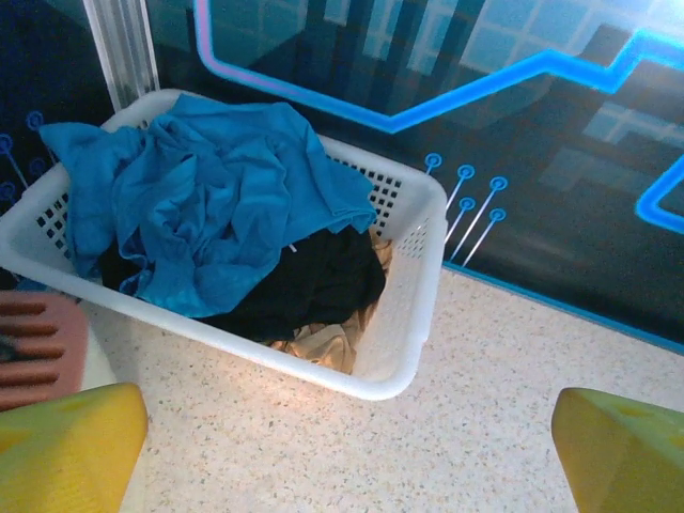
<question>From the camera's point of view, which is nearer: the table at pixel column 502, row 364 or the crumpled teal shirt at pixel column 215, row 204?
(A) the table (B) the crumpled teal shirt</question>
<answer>B</answer>
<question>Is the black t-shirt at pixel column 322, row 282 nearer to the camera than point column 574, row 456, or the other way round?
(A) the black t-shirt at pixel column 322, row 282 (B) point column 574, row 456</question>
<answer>B</answer>
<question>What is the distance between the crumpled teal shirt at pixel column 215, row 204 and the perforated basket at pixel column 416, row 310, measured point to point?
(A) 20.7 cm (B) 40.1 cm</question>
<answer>A</answer>
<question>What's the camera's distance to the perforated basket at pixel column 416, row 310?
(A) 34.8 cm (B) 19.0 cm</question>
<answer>A</answer>
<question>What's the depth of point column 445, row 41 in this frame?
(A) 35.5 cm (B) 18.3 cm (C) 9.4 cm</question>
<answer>A</answer>
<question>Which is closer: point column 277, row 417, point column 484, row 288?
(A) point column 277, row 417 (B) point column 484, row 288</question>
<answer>A</answer>
